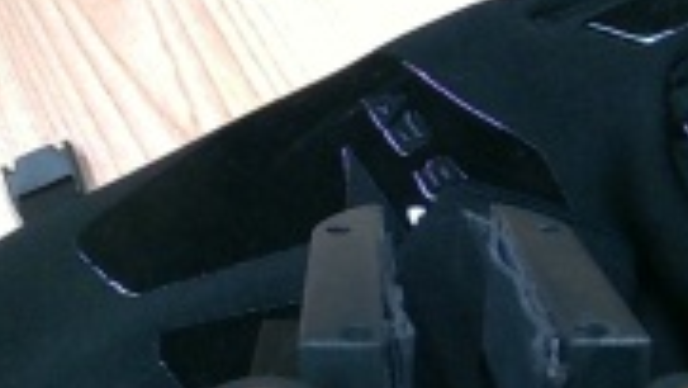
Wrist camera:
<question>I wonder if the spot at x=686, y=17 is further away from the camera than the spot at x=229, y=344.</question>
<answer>yes</answer>
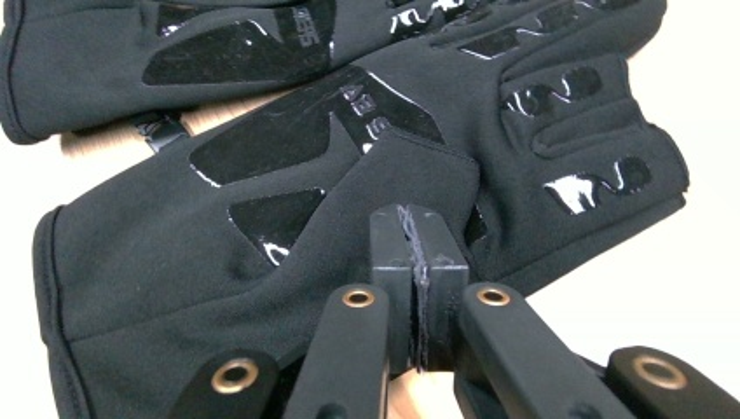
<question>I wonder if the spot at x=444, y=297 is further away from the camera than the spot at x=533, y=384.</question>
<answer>yes</answer>
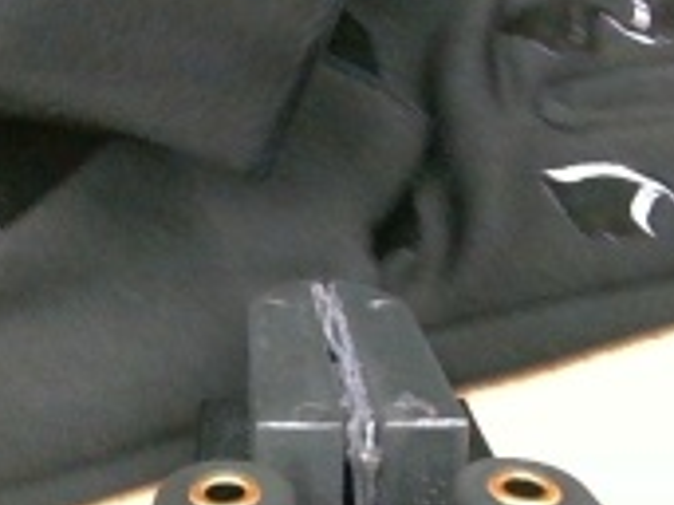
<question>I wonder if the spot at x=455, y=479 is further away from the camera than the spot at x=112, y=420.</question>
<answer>no</answer>
